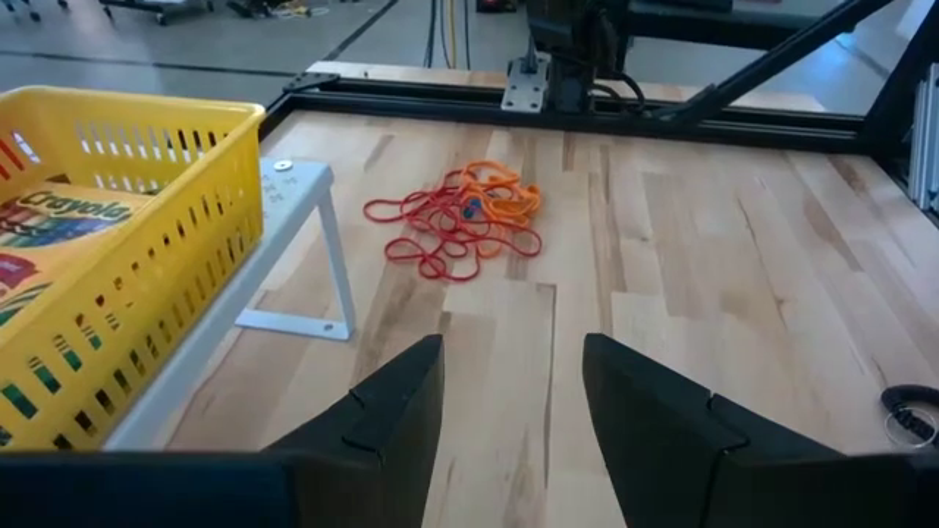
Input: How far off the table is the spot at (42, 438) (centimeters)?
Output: It's 16.3 centimetres up.
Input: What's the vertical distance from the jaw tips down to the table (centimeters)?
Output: The tips are 18.8 centimetres up.
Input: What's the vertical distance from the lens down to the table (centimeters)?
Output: The camera is at 27.6 centimetres.
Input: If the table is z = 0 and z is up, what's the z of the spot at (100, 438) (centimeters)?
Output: Its height is 14.4 centimetres.
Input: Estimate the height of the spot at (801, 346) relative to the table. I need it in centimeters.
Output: Its height is 0.0 centimetres.
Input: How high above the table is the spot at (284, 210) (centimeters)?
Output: It's 13.7 centimetres up.
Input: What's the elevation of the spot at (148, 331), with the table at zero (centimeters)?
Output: Its height is 15.9 centimetres.
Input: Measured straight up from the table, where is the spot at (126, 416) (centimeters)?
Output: It's 14.0 centimetres up.
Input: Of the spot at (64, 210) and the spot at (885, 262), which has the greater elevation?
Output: It's the spot at (64, 210).
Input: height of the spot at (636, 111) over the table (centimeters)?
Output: It's 2.1 centimetres up.
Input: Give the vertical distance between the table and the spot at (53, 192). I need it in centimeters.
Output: Its height is 17.4 centimetres.
